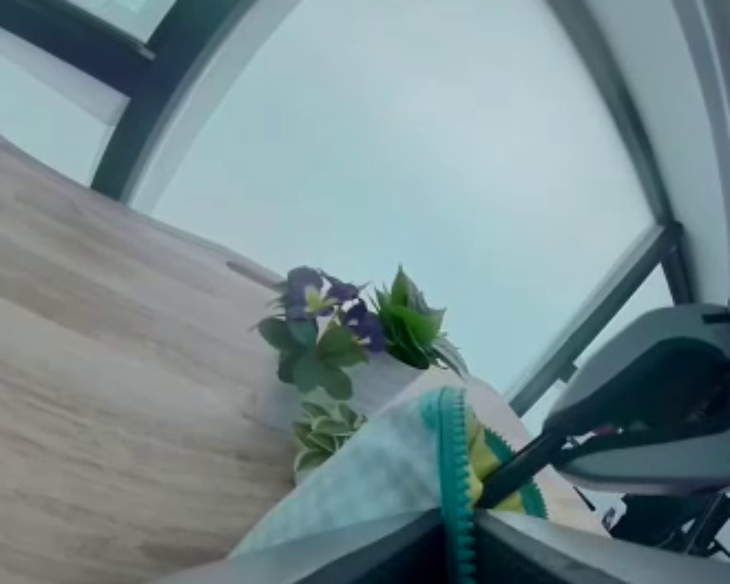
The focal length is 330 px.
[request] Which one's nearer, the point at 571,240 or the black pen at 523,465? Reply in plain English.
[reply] Depth-wise, of the point at 571,240 and the black pen at 523,465, the nearer is the black pen at 523,465.
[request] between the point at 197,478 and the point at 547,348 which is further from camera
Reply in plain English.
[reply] Seen from the camera, of the point at 197,478 and the point at 547,348 the further one is the point at 547,348.
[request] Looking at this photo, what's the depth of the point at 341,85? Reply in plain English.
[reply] The range from the camera to the point at 341,85 is 0.80 m.
